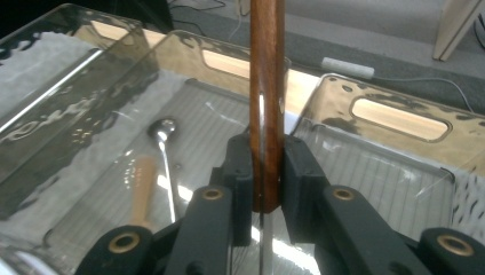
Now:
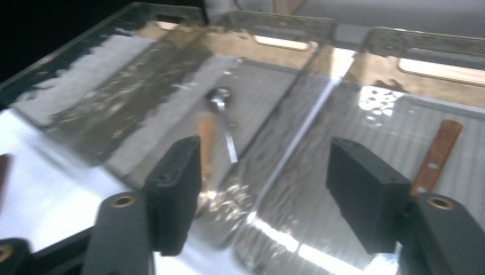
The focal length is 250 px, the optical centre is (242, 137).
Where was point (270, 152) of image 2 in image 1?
hidden
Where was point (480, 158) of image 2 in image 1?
[420, 216]
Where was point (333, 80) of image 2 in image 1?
[289, 115]
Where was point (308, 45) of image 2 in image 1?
hidden
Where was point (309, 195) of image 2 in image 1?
[254, 259]
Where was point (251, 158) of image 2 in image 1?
hidden
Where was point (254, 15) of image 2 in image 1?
[203, 39]
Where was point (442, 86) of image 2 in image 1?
[391, 135]
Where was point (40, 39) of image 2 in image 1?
out of view
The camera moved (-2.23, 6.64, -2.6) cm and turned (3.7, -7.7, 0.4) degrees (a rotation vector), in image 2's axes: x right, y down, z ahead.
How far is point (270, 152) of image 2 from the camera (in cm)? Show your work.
Same point in image 1: hidden, so can't triangulate
Depth by eye ≈ 22.7 cm
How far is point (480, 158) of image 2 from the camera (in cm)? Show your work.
Same point in image 1: (420, 216)
Lens distortion: small
Without the rotation = (420, 216) rotated by (-3.7, 7.7, -0.4) degrees = (483, 243)
Shift in y = 243 − 158 = 85 px
Pixels from centre = 243 − 137 = 106 px
Depth = (focal length × move down − pixels from centre × move ahead) ÷ shift = (250 × 6.64 − 106 × (-2.6)) ÷ 85 = (1660 − (-275.6)) ÷ 85 = 1935.6 ÷ 85 = 22.8 cm
